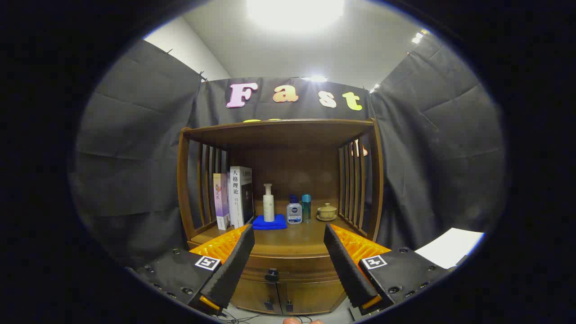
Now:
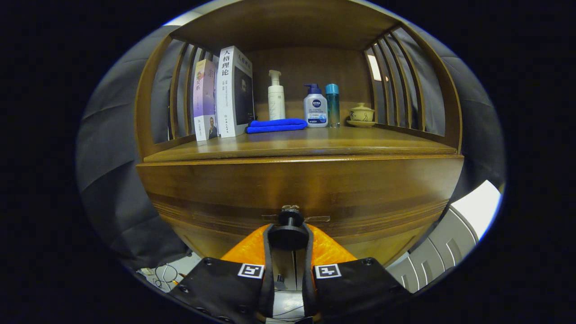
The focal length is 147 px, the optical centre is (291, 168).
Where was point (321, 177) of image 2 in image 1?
[285, 265]
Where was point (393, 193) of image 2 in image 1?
[320, 271]
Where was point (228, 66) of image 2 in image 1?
[237, 186]
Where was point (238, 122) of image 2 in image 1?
[245, 221]
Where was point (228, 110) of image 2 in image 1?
[239, 217]
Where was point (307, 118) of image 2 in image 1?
[288, 219]
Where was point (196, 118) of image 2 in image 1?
[218, 216]
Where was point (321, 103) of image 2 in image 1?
[297, 209]
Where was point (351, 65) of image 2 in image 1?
[325, 168]
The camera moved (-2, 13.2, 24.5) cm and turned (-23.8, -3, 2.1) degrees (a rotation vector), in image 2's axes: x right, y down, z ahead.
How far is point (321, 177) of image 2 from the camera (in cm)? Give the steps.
Same point in image 1: (285, 265)
Lens distortion: too large to triangulate
Depth ≈ 14.7 cm
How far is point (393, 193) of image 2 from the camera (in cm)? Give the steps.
Same point in image 1: (320, 271)
Lens distortion: too large to triangulate
Depth ≈ 14.7 cm
